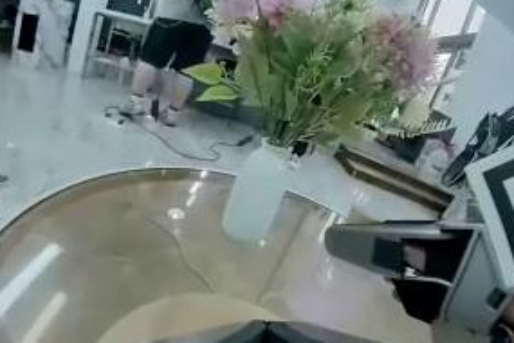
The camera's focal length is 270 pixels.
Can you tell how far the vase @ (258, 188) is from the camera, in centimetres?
Around 30.1 centimetres.

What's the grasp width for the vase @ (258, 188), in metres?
About 0.058 metres, judging by the image.

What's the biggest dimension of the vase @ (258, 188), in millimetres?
Looks like 121 millimetres.

